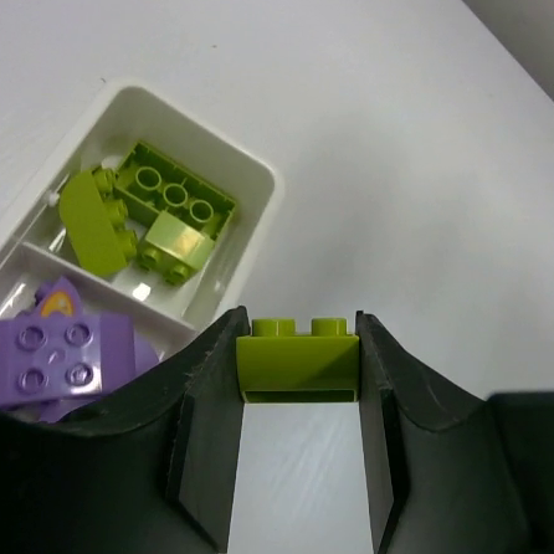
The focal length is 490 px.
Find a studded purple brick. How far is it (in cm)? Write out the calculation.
Location: (22, 360)
Opposite edges: (45, 318), (49, 400)
Span in pixels = sqrt((49 - 45)^2 + (400 - 318)^2) = 82 px
True span ≈ 3.1 cm
Depth = focal length * true span / span in pixels = 490 * 3.1 / 82 = 18.5 cm
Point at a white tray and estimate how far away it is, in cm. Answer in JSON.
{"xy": [25, 252], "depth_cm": 20.9}
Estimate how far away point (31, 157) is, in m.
0.254
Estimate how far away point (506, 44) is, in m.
0.572
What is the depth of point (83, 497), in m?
0.053
